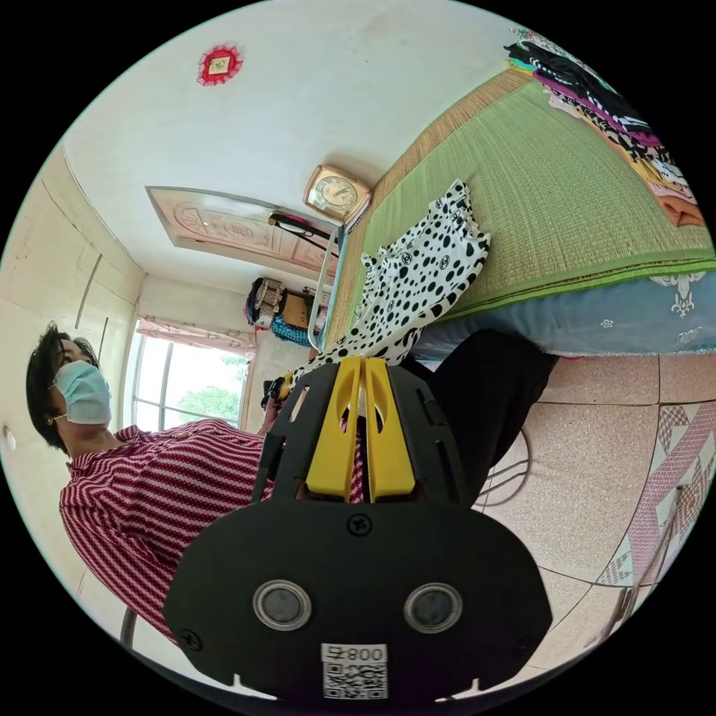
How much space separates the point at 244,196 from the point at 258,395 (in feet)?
9.095

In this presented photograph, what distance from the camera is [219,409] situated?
3053 mm

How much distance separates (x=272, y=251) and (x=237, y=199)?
0.907 m

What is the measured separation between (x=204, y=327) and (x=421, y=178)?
339.6 cm

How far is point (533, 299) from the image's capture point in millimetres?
274

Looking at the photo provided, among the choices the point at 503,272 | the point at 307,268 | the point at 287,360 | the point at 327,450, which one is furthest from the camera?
the point at 287,360

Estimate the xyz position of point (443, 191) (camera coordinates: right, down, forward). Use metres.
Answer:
(0.251, -0.533, 0.494)

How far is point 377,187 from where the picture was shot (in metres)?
1.002

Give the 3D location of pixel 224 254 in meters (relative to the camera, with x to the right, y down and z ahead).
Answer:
(-1.669, -1.316, 2.023)

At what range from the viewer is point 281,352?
3.304m

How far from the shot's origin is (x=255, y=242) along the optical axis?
6.427 feet

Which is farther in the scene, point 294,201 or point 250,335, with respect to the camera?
point 250,335

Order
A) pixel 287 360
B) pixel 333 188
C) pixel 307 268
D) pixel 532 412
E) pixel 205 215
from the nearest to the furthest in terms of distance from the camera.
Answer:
pixel 532 412, pixel 333 188, pixel 205 215, pixel 307 268, pixel 287 360

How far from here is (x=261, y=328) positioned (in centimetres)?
310.5

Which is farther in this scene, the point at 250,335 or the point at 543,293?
the point at 250,335

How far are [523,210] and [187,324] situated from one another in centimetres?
381.4

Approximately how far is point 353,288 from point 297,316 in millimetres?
1952

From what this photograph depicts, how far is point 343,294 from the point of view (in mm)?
1133

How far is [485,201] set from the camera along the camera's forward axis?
1.150 ft

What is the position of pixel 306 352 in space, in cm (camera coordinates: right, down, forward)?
(-94.6, -19.5, 346.9)

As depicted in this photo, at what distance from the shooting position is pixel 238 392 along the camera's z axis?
318.3cm

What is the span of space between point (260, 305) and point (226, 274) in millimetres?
945

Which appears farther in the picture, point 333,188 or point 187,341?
point 187,341
